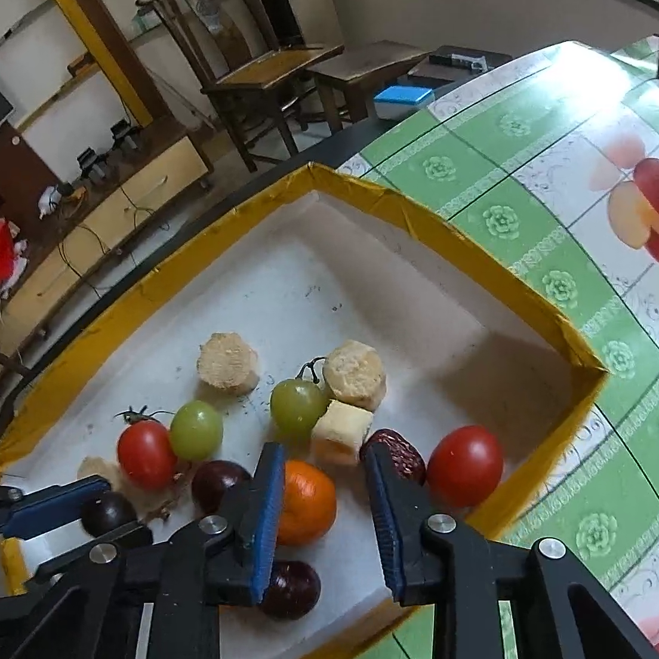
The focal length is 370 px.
Not the length, the width: how wide is the banana chunk at <353, 372> in cm?
Roughly 2.7 cm

